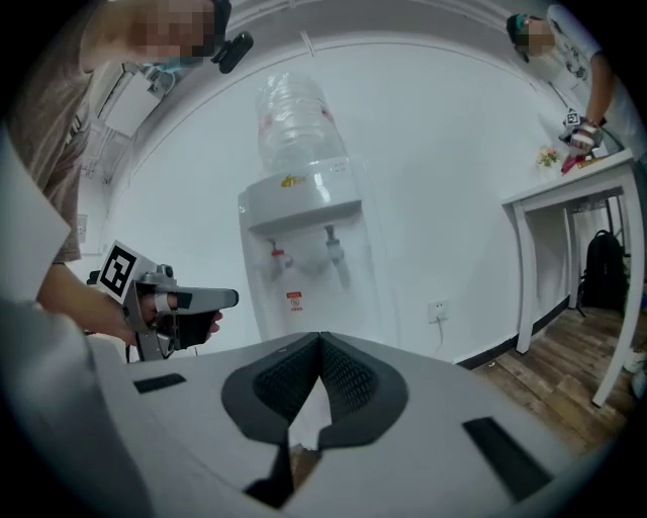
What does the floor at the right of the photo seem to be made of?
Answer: It seems to be made of wood or wood-effect planks.
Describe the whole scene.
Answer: A wide fisheye view shows a white-walled room with a water dispenser topped by a large clear bottle. A person on the left holds a gripper device with a black-and-white square marker, and another person stands by a white table on the right. The dark jaws of the camera's own gripper are at the bottom, and a black backpack sits on the floor near the table.
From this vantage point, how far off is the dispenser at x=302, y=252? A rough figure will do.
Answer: 33 centimeters
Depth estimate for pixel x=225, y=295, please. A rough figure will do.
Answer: 18 centimeters
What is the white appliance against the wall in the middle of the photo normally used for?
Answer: It is normally used for dispensing drinking water.
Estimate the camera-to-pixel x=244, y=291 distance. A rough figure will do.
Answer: 65 centimeters
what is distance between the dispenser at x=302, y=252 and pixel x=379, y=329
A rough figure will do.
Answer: 23 centimeters
